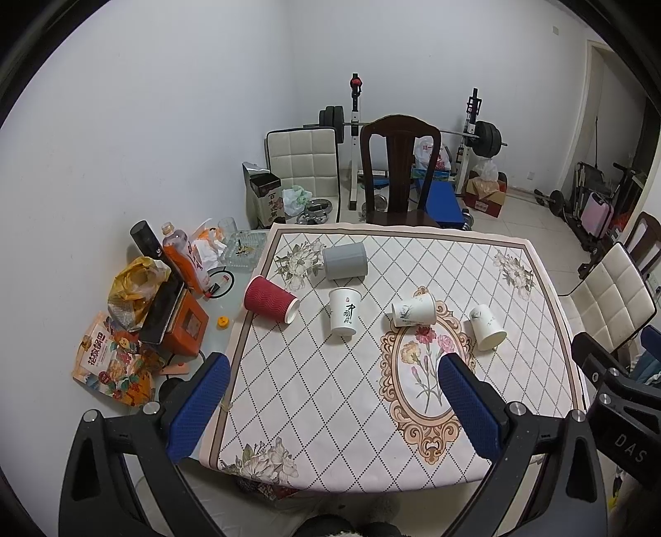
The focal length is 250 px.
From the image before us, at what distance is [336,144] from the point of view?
49.64 inches

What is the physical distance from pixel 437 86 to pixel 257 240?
2137mm

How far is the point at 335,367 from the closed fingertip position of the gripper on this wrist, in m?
0.398

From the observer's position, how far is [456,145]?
2000mm

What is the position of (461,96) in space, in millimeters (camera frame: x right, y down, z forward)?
(1173, -1664, 1628)

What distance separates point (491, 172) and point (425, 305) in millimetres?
2005

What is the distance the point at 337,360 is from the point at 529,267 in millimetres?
668

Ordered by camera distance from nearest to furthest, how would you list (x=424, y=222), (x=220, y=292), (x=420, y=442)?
(x=420, y=442) < (x=220, y=292) < (x=424, y=222)

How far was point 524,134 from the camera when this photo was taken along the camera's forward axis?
172.7 centimetres

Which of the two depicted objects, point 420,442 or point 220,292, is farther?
point 220,292

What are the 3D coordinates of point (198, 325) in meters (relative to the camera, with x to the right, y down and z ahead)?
(-0.321, 0.109, 0.542)

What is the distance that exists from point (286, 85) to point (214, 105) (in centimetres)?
108.2

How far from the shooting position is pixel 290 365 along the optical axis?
50.8cm

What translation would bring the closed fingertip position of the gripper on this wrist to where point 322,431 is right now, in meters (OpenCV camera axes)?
(-0.017, 0.250, 0.286)

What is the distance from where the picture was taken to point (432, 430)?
1.302 feet

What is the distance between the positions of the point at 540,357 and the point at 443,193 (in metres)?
1.601

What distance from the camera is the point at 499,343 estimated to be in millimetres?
474

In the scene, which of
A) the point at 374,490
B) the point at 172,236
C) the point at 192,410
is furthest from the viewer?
the point at 172,236

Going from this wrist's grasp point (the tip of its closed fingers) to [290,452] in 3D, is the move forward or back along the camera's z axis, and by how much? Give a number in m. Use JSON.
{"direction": "forward", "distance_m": 0.259}

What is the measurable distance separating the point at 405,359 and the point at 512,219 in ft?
7.487

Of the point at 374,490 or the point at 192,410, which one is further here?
the point at 374,490

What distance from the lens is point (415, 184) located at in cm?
193.8

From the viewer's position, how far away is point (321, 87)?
1744mm

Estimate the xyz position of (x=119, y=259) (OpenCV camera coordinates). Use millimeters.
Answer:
(-513, -50, 450)

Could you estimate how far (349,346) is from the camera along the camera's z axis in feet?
1.738

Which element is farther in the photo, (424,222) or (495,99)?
(495,99)

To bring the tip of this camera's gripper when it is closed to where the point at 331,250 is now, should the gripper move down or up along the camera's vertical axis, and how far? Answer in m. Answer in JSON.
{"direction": "up", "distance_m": 0.105}
